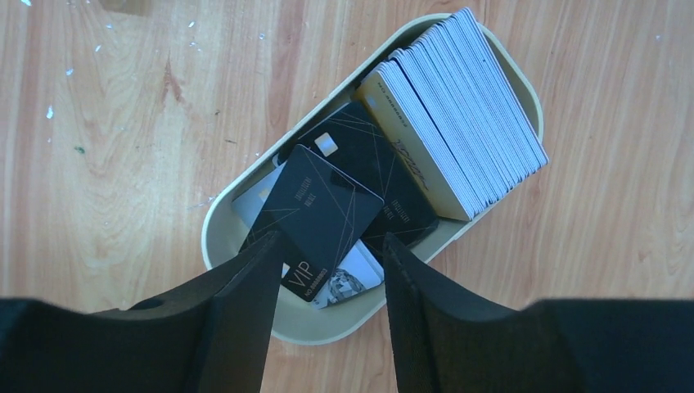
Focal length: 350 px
Question: What's the approach distance from the fingertips to the dark rectangular plastic VIP card at (322, 208)?
Answer: 1.4 inches

Question: Where is the dark rectangular plastic VIP card at (322, 208) left-right relative to the gripper fingers, and how far?
Answer: 0.2 inches to the left

